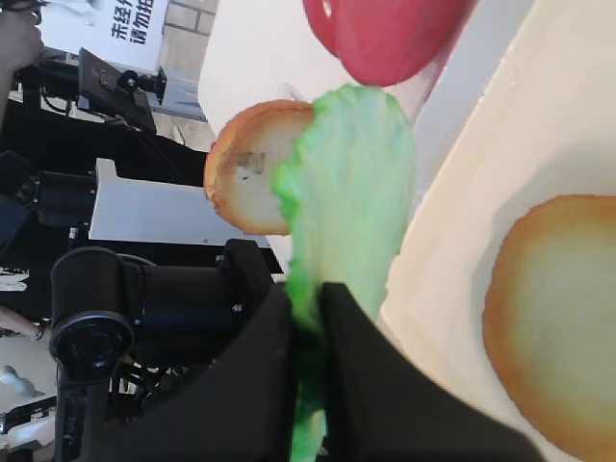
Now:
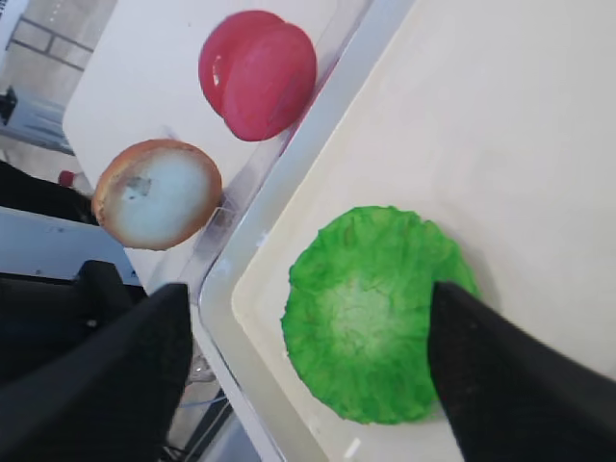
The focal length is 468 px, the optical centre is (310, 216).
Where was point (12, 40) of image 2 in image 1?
[165, 24]
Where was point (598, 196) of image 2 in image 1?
out of view
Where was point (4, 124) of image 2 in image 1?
[160, 103]
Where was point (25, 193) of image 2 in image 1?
[185, 168]
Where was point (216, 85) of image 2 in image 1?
[328, 15]
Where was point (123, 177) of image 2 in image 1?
[231, 154]
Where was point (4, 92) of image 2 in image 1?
[156, 73]
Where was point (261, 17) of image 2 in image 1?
out of view
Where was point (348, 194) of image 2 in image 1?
[537, 147]
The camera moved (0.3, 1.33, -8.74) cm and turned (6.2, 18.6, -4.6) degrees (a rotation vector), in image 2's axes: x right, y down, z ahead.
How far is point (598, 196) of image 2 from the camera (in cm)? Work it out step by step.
Same point in image 1: out of view, so can't triangulate
Depth ≈ 22.3 cm
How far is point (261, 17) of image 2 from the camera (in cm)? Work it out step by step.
Same point in image 1: out of view, so can't triangulate
Depth ≈ 31.2 cm
